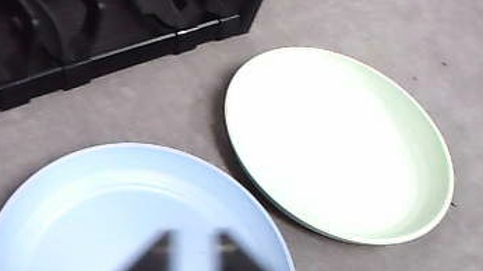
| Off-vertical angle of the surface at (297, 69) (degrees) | 51 |
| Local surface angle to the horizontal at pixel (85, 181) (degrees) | 36 |
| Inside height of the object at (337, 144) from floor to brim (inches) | 0.7 |
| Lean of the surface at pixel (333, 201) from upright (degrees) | 89 |
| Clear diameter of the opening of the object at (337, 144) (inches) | 7.1 |
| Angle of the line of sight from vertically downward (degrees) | 43 |
